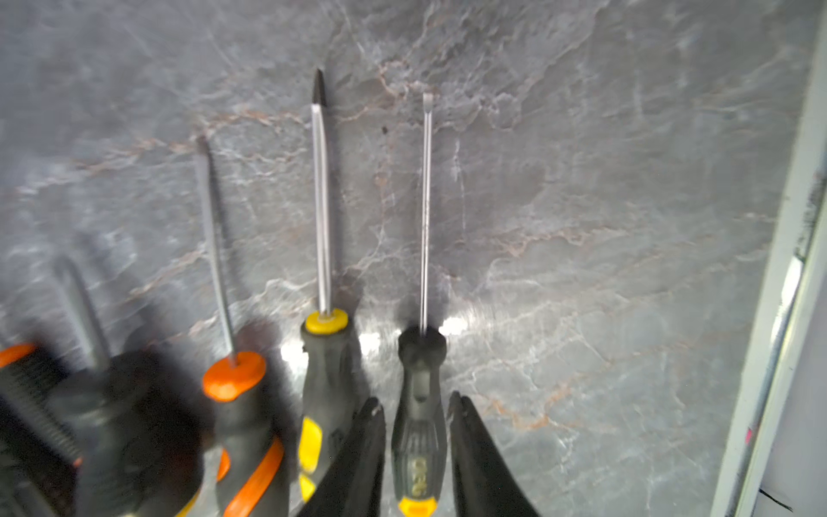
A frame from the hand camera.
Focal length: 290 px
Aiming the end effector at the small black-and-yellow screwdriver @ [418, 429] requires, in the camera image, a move down.
